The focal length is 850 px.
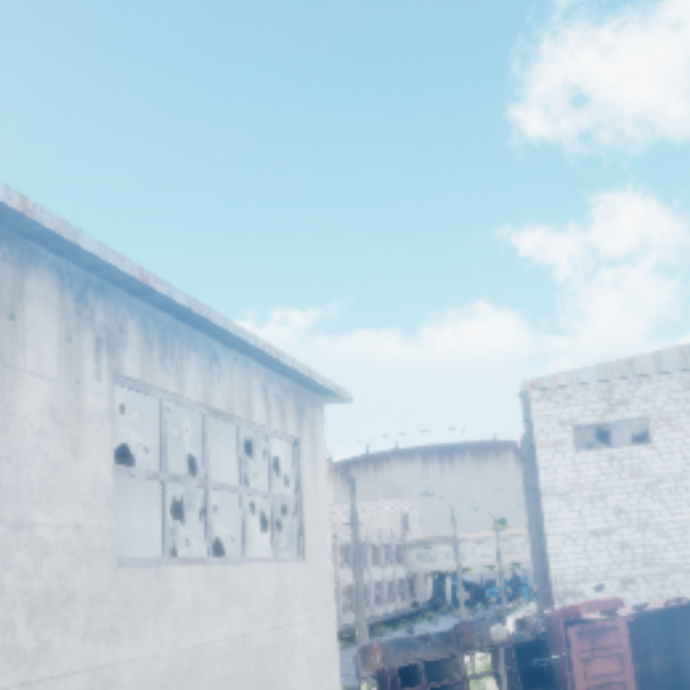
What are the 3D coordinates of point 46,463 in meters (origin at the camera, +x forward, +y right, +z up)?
(8.32, -2.72, -1.15)

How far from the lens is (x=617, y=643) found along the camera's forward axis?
17697 millimetres

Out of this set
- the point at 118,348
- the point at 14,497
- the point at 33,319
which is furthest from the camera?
the point at 118,348

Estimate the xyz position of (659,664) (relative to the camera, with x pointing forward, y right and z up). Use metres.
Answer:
(21.64, 8.57, -8.73)

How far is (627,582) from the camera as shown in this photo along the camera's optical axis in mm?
29539

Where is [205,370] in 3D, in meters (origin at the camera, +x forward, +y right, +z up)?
(11.80, -1.79, -0.40)

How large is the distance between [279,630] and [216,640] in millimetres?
2108

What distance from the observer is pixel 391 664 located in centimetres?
2241

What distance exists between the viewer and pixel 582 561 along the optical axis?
99.1ft

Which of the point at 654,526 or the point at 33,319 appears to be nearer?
the point at 33,319

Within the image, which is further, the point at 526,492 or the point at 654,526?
the point at 526,492

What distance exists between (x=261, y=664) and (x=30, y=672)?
493 cm

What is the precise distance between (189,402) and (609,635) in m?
11.5

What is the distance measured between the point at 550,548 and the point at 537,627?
6.05 meters

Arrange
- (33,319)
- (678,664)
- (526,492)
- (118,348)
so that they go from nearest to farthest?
1. (33,319)
2. (118,348)
3. (678,664)
4. (526,492)

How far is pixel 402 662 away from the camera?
22516 mm

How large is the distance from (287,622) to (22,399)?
6.59 metres

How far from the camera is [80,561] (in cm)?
856

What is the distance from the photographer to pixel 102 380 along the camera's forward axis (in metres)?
9.41

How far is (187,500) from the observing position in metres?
16.5

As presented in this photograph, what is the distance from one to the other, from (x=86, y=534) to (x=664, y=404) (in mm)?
26378

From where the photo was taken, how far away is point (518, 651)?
24.5 meters

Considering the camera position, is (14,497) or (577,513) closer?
(14,497)
